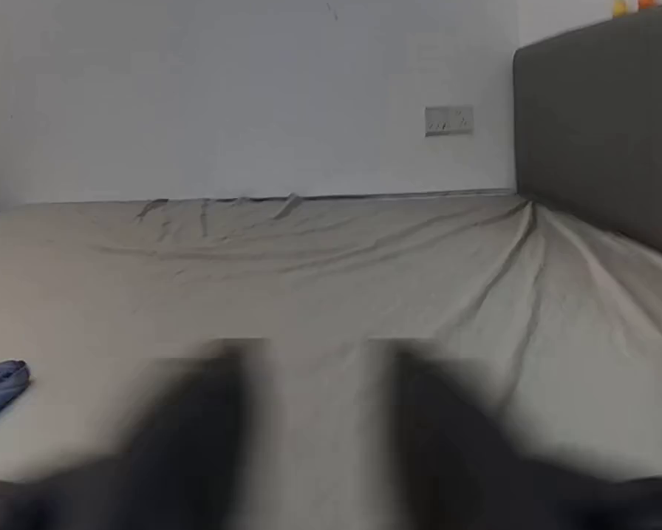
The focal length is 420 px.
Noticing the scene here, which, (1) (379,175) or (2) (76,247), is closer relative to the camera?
(2) (76,247)

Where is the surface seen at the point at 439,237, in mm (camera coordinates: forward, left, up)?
(955, -253, 58)

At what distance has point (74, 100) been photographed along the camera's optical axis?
1317 mm

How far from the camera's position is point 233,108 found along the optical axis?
133.6 centimetres

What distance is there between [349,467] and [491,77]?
134.4 centimetres

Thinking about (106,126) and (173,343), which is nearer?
(173,343)

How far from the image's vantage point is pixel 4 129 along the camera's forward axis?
1352mm

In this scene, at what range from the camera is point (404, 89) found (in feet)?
4.30

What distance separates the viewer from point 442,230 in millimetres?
1002

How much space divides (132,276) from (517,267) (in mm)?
757

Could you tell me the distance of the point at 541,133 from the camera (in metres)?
1.14

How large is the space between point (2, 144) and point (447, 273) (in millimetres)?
1788

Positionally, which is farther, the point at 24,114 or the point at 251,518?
the point at 24,114

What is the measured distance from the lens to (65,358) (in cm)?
51.2

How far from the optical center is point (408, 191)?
143.7 cm

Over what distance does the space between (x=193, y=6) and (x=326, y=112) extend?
2.005 feet

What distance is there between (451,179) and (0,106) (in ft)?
6.11

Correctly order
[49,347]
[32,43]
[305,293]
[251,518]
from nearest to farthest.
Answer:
1. [251,518]
2. [49,347]
3. [305,293]
4. [32,43]

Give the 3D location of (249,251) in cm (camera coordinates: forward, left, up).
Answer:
(93.5, 18.3, 2.7)

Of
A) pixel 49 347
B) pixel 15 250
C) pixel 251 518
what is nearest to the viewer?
pixel 251 518

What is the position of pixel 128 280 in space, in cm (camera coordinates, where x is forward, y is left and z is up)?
(78.1, 40.0, -4.5)

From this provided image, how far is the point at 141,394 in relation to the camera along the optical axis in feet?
1.52

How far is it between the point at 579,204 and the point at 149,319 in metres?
1.03
